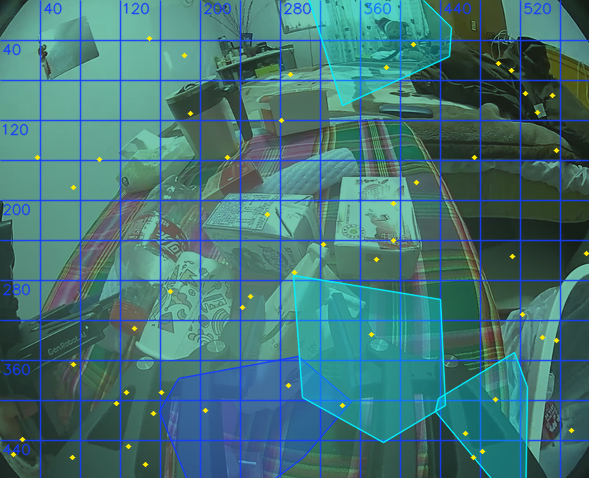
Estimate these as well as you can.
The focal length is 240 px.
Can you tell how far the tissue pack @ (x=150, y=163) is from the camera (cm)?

Its depth is about 31.9 cm.

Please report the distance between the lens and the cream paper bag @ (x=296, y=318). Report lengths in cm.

Maybe 10.1 cm.

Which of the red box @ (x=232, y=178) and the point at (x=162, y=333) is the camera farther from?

The red box @ (x=232, y=178) is deeper.

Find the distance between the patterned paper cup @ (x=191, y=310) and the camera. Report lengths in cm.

The camera is 13.3 cm from the patterned paper cup @ (x=191, y=310).

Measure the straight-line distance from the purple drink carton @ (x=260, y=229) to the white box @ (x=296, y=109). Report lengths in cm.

I get 26.1 cm.

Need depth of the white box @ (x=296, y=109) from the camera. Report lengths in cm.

Approximately 31.7 cm.

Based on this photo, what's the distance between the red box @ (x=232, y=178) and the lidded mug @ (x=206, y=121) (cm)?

Roughly 16.1 cm.

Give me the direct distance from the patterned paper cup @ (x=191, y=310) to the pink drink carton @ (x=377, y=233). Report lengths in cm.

They're about 12.2 cm apart.

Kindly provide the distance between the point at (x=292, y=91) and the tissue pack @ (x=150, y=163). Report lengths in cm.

My estimate is 24.5 cm.

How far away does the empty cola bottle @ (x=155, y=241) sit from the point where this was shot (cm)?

I'd estimate 16.1 cm.

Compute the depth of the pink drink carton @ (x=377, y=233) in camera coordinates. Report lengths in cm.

Approximately 13.5 cm.

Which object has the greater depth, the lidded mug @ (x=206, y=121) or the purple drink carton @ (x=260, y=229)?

It's the lidded mug.

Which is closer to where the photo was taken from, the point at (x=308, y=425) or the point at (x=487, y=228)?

Closer: the point at (x=308, y=425)

